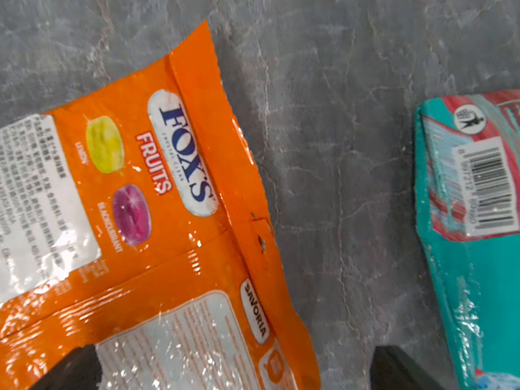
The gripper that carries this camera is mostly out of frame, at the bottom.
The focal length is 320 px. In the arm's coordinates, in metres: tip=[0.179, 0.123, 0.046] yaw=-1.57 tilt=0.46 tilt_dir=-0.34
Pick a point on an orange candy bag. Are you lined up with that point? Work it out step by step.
Orange candy bag: pixel (85, 228)
Going straight down, the gripper lands at: (222, 343)
Offset right in the image: about -0.044 m
Offset up in the image: about 0.039 m
Image right, in the arm's axes = (cos(yaw), sin(yaw)) = (cos(-1.57), sin(-1.57)) = (0.001, -1.000)
Image up, in the arm's axes = (-sin(yaw), cos(yaw)) = (1.000, 0.001)
Move = offset right * image right + offset up * image up = -0.044 * (0.001, -1.000) + 0.039 * (1.000, 0.001) = (0.039, 0.044) m
Goal = tip + move = (0.179, 0.123) + (0.039, 0.044) = (0.218, 0.167) m
Distance to move = sqrt(0.039^2 + 0.044^2) = 0.059 m
Lined up (within 0.02 m)? 0.059 >= 0.02, so no
